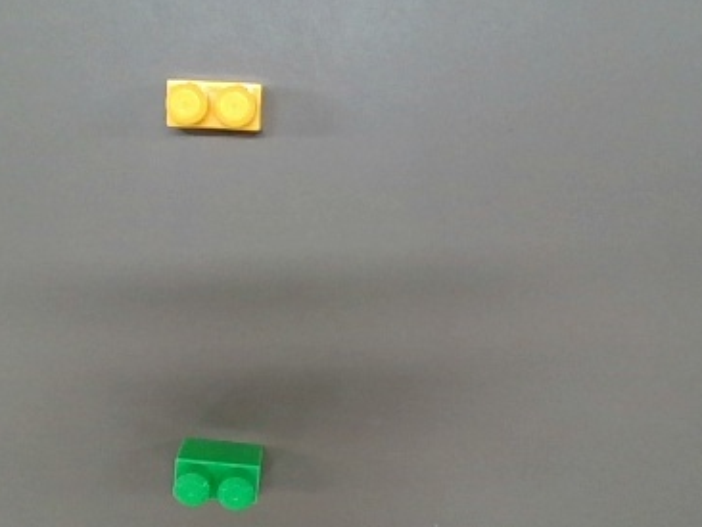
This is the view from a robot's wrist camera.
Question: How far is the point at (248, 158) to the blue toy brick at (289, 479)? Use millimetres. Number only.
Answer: No blue toy brick visible.

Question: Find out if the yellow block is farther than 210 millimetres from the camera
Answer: Yes.

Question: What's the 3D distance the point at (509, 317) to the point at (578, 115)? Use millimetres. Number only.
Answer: 156

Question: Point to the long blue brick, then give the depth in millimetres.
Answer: Not in the image.

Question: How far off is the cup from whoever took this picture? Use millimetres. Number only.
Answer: No cup visible.

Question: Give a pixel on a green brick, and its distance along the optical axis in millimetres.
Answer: (215, 472), 538 millimetres

